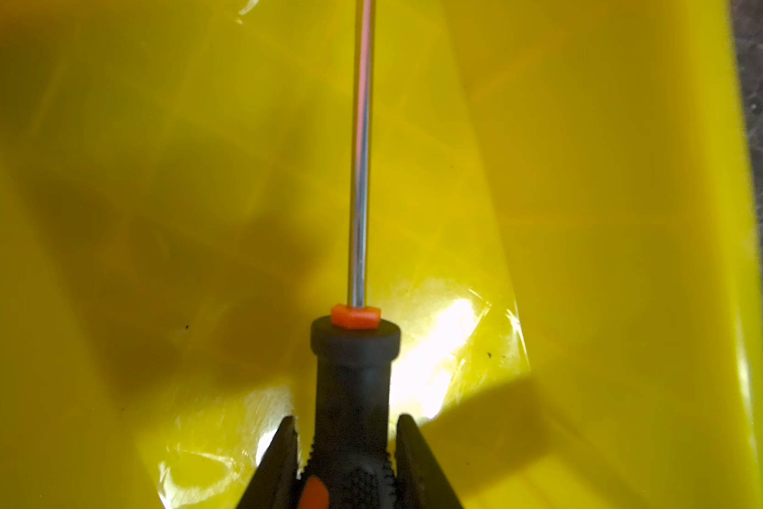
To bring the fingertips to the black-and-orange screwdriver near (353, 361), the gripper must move 0.00 metres to the right, 0.03 metres up and 0.01 metres back.
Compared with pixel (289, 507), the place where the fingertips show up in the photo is higher.
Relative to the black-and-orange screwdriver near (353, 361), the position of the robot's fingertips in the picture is lower.
